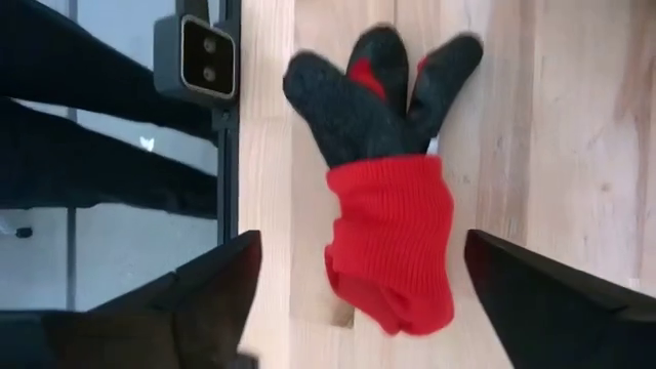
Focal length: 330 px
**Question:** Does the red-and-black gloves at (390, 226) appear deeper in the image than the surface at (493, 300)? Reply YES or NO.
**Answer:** YES.

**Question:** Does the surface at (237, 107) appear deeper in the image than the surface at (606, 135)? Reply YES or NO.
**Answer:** YES.

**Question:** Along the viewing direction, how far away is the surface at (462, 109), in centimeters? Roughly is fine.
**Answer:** 18

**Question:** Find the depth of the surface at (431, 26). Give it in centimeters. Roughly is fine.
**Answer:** 19

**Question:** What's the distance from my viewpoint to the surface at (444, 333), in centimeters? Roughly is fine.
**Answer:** 19

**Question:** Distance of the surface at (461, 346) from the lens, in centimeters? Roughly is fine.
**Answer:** 19

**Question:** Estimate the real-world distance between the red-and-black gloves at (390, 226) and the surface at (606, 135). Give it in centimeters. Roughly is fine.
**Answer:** 11

